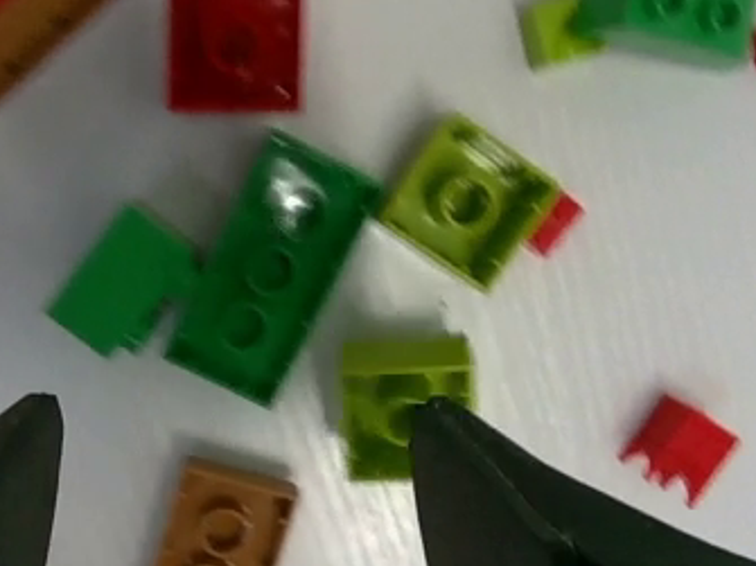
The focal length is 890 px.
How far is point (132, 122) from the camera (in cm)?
22.7
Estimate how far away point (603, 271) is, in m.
0.236
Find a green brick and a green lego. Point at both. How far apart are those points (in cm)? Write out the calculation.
Green brick: pixel (468, 201), depth: about 21.6 cm
Green lego: pixel (303, 206), depth: about 22.2 cm
Difference in the image plane: about 4.0 cm
Depth difference = 22.2 - 21.6 = 0.6 cm
Total distance = sqrt(difference in the image plane^2 + depth difference^2) = sqrt(4.0^2 + 0.6^2) = 4.0 cm
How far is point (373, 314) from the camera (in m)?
0.235
